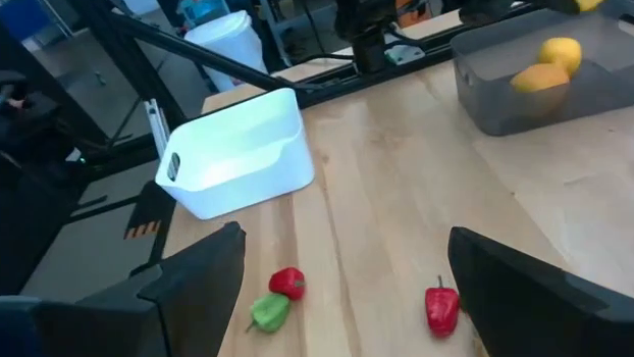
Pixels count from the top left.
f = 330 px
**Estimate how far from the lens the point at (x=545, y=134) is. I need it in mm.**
379mm

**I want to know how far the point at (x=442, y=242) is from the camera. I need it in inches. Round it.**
13in

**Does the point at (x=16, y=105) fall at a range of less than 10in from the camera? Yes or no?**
no

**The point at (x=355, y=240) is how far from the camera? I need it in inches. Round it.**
14in

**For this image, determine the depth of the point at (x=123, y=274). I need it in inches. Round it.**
68in

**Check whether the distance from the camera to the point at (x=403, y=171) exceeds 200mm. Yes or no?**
yes

